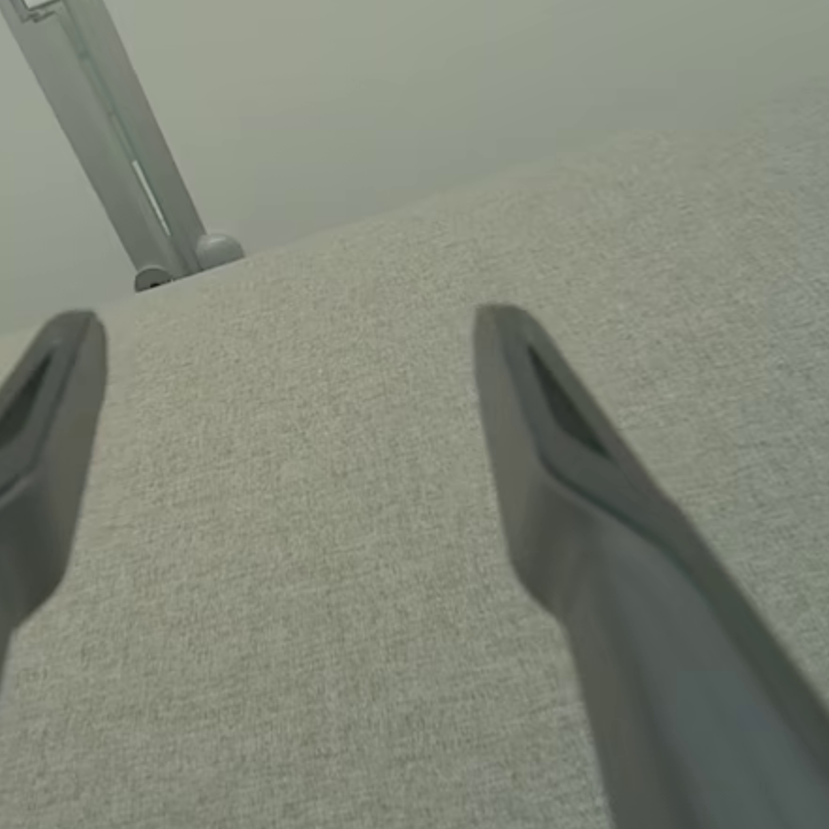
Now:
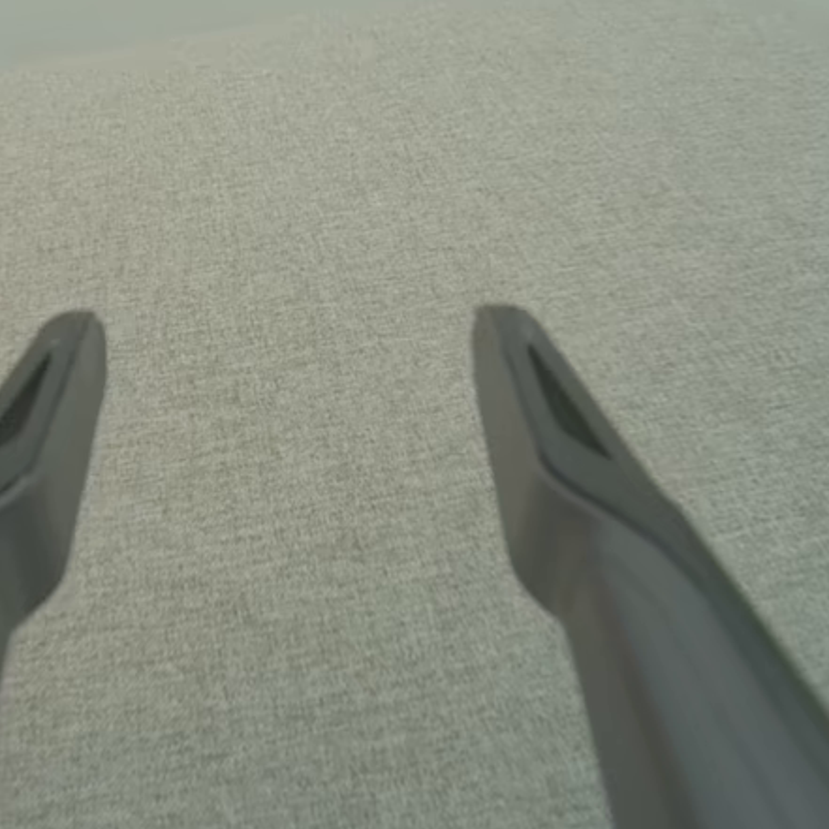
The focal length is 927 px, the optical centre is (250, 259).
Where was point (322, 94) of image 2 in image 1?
[578, 265]
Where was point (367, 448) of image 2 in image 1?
hidden
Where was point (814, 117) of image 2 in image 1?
out of view
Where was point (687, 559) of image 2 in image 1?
on the gripper
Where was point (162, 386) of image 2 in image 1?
[478, 623]
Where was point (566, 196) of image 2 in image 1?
out of view
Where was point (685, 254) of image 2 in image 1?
out of view
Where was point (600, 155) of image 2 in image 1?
out of view
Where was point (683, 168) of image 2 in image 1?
out of view
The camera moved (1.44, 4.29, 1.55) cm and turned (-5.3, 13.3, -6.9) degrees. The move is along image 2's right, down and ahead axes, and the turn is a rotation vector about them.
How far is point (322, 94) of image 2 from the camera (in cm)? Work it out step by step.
Same point in image 1: (578, 265)
Lens distortion: small
Corrected for the turn = (578, 265) rotated by (5.3, -13.3, 6.9) degrees = (353, 206)
Shift in y = 206 - 94 = 112 px
Pixels from centre = 206 - 259 = -53 px
Depth = (focal length · move down - pixels from centre · move ahead) / shift = (927 · 4.29 - (-53) · 1.55) / 112 = (3976.83 - (-82.15)) / 112 = 4058.98 / 112 = 36.2 cm
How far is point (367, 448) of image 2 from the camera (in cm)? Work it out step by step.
Same point in image 1: hidden, so can't triangulate
Depth ≈ 22.3 cm
